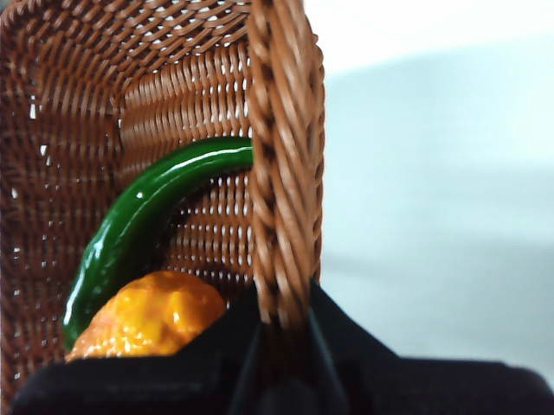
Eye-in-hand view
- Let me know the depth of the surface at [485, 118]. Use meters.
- 0.270 meters
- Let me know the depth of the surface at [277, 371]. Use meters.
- 0.098 meters
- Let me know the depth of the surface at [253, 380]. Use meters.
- 0.088 meters
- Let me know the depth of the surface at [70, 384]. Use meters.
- 0.053 meters
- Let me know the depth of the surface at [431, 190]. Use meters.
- 0.274 meters
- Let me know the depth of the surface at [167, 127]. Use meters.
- 0.213 meters
